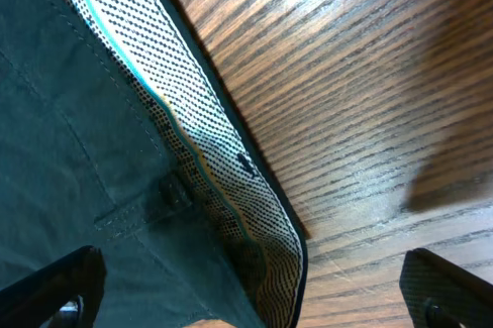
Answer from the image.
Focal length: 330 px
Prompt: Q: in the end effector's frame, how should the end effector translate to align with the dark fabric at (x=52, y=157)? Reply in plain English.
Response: In the wrist camera view, aligning the jaws with the dark fabric at (x=52, y=157) takes a move of 90 millimeters to the left and 5 millimeters up.

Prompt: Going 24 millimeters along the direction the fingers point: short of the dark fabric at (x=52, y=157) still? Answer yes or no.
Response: yes

